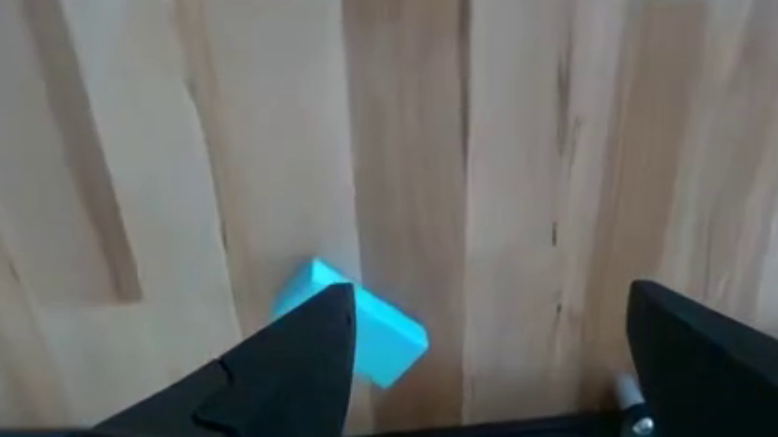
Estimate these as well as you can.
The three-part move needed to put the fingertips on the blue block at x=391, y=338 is 31 millimeters left, 82 millimeters down and 115 millimeters forward.
